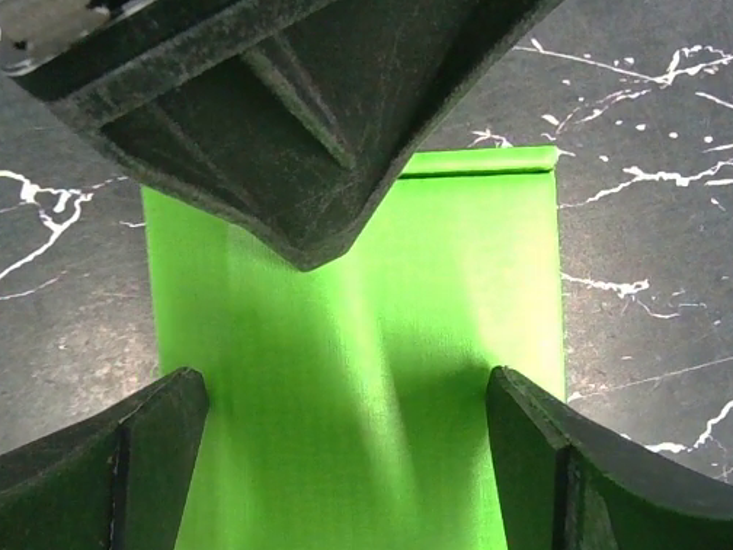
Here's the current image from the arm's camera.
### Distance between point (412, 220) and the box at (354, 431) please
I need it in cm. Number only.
5.2

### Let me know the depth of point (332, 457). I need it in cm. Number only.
14.8

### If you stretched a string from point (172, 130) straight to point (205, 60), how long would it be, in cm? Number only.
2.0

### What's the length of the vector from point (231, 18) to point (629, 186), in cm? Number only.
14.7

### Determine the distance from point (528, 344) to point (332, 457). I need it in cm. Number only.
5.5

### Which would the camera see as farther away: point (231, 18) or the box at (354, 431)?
box at (354, 431)

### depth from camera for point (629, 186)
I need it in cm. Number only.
18.5

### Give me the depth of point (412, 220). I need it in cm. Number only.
15.2

